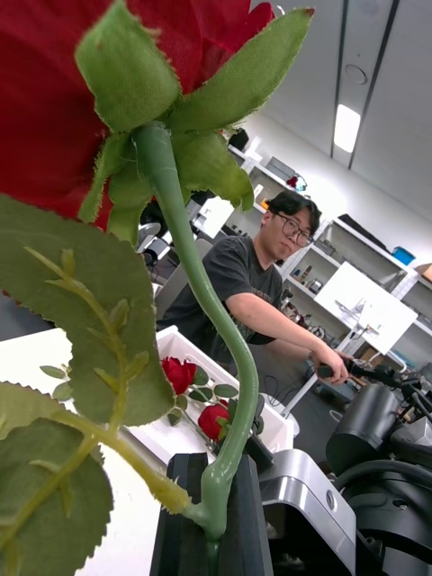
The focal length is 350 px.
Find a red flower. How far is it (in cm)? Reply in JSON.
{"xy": [207, 420], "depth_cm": 72.9}
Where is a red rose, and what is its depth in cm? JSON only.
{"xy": [180, 376], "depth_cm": 74.6}
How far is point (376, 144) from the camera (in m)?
4.198
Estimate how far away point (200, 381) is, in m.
0.811
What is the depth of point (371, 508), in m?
0.179
